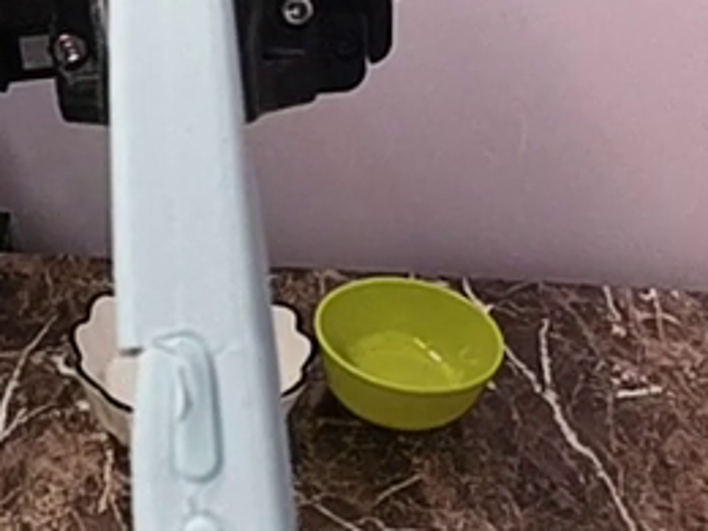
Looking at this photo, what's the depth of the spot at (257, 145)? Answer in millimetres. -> 694mm or so.
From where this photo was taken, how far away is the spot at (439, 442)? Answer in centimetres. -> Estimated at 54.5cm.
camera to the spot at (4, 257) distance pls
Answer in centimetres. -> Maybe 64.7cm.
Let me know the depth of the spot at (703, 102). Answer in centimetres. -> Somewhere near 71.6cm.
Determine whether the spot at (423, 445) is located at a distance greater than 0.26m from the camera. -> yes
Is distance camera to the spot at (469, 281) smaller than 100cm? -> yes
